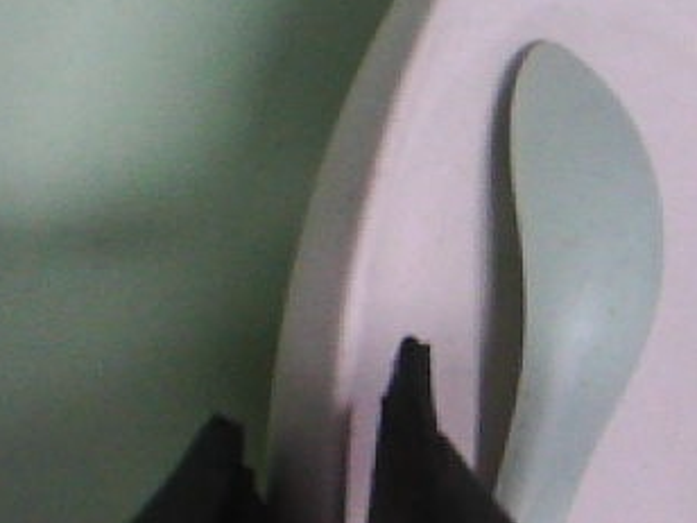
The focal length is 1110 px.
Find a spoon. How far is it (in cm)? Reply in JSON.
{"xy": [589, 198], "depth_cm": 19.4}
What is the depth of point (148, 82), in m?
0.154
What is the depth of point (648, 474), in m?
0.221
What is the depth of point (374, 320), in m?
0.169
